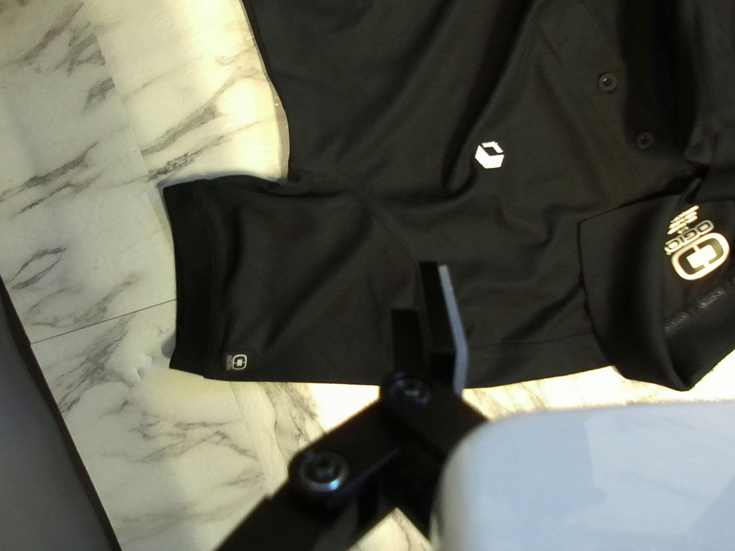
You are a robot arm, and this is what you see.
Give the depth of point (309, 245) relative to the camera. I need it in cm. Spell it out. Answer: Forty-three centimetres
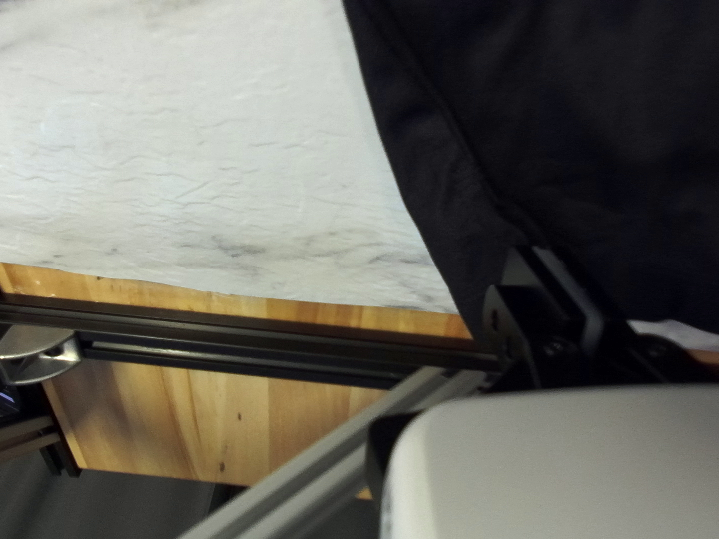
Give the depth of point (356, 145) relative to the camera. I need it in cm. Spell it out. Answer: Nineteen centimetres
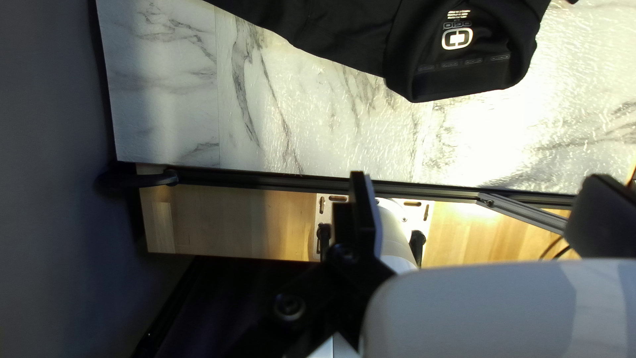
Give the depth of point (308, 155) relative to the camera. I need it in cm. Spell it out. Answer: Fifty-four centimetres
